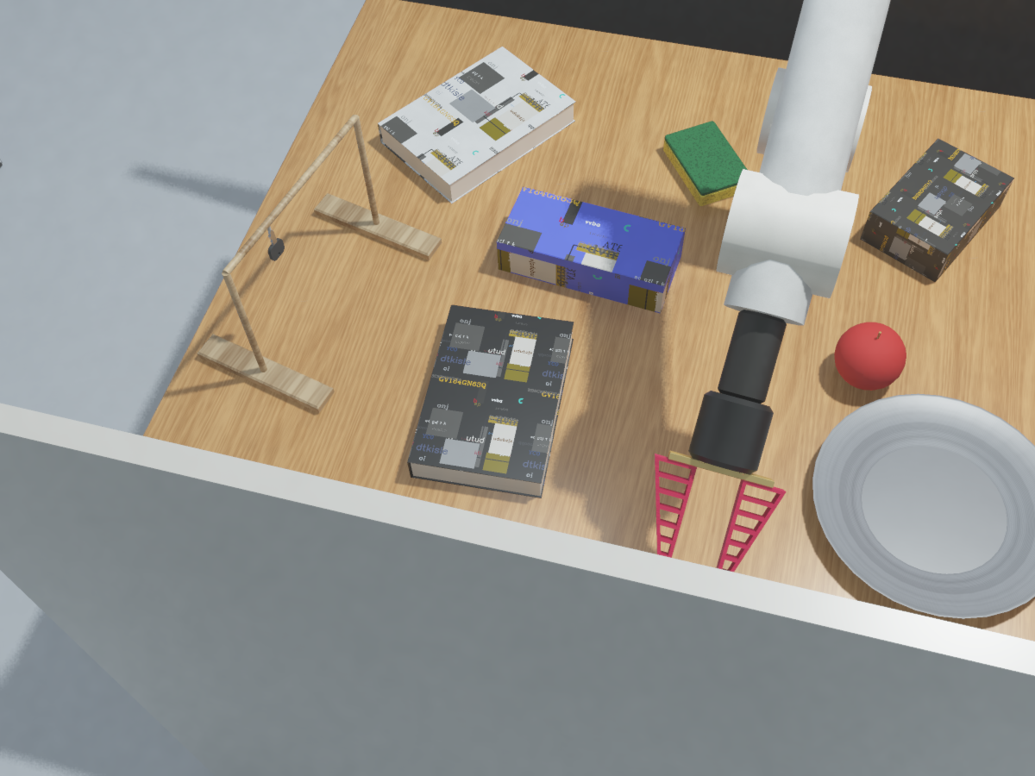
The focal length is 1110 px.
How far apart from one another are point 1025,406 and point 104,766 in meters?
1.41

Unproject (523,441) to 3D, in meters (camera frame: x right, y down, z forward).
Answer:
(0.006, 0.054, 1.134)

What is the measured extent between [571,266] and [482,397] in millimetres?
192

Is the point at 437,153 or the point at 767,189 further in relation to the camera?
the point at 437,153

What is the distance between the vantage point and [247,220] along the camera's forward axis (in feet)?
7.59

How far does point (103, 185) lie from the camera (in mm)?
2376

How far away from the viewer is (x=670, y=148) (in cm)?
136.8

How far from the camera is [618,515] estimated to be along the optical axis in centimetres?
112.4

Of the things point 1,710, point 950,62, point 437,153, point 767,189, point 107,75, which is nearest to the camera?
point 767,189

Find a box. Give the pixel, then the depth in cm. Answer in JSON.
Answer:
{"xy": [936, 209], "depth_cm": 126.4}

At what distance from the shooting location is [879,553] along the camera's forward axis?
42.75 inches

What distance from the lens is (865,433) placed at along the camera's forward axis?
1151mm

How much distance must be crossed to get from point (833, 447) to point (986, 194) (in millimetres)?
379

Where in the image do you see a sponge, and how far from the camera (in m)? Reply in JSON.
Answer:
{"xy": [705, 162], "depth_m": 1.345}

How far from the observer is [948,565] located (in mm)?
1081

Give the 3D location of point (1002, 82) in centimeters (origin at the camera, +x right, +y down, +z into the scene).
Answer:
(66.6, -42.0, 153.1)

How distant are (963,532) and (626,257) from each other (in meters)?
0.45

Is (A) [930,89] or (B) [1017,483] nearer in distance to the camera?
(B) [1017,483]

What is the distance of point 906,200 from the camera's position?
4.172ft
